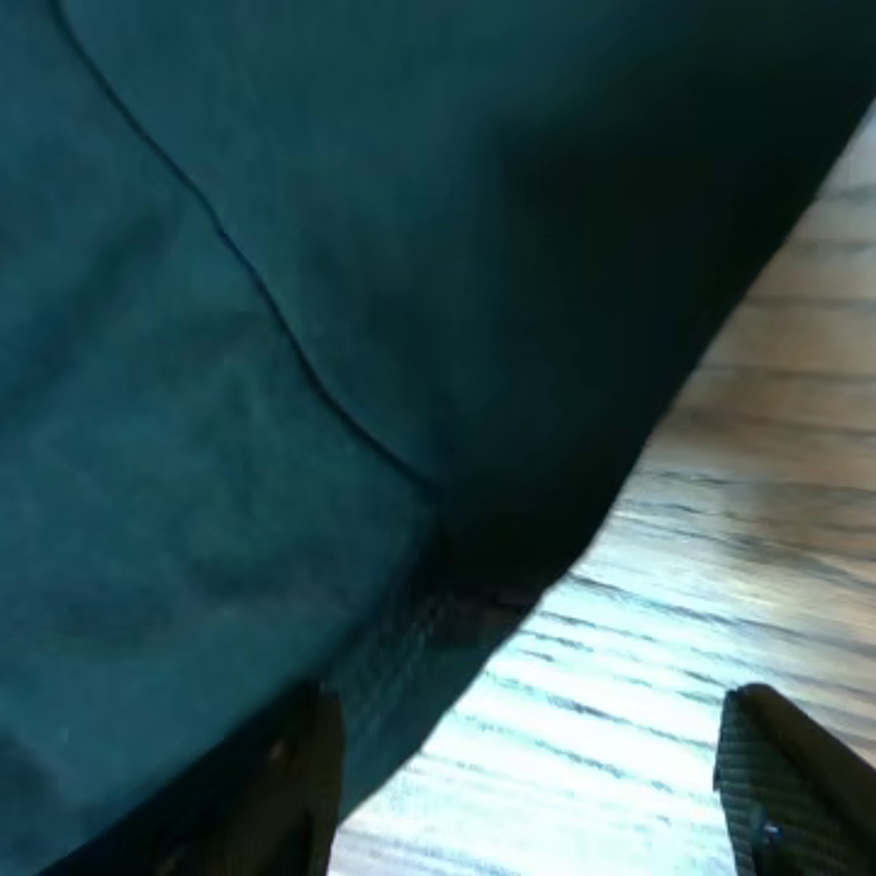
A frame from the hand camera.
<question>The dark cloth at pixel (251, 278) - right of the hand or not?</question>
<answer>no</answer>
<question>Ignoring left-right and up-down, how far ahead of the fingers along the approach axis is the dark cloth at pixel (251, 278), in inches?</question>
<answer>In the gripper's forward direction, the gap from the tips to the dark cloth at pixel (251, 278) measures 1.8 in.</answer>
